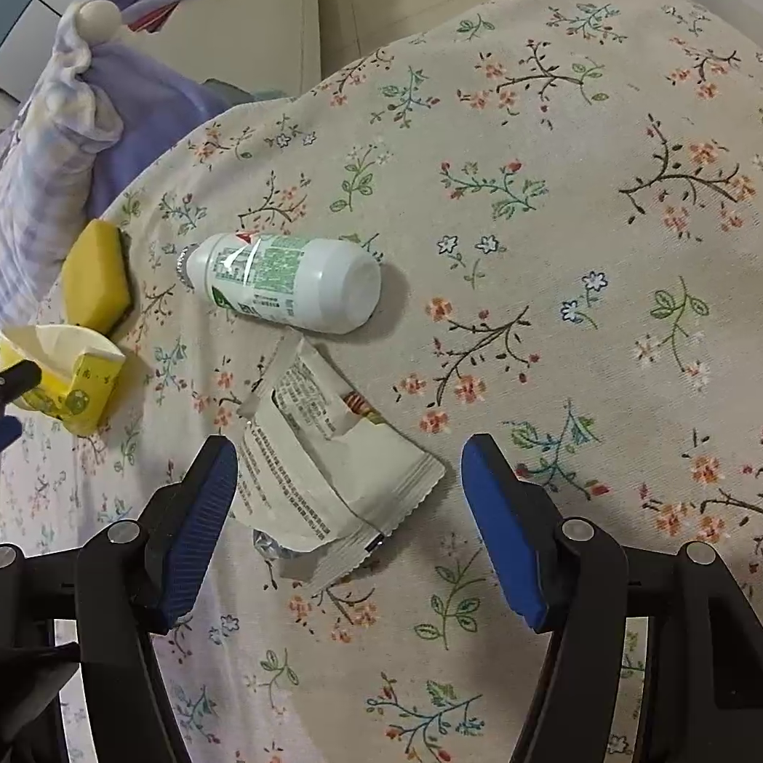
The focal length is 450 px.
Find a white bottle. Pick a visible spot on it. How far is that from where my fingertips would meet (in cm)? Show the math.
Where the fingertips would meet: at (355, 453), depth ≈ 12.9 cm
White bottle: at (321, 285), depth ≈ 17.7 cm
Forward = object depth - fingertip depth = 17.7 - 12.9 = 4.8 cm
Right of the fingertips ≈ -1.3 cm
Down from the fingertips ≈ -5.4 cm
Straight-line distance = √(forward² + right² + down²) = √(4.8² + (-1.3)² + (-5.4)²) = 7.3 cm
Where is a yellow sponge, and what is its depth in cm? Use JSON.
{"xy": [94, 285], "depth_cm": 28.4}
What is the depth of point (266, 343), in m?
0.221
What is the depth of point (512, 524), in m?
0.079
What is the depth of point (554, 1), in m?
0.198
